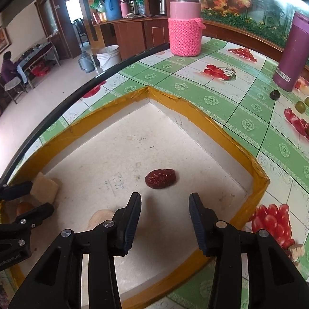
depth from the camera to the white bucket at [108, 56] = 1.363 meters
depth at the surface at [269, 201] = 0.121 meters
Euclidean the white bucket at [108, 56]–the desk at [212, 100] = 1.686 meters
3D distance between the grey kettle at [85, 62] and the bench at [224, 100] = 2.280 meters
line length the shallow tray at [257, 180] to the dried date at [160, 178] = 0.089 meters
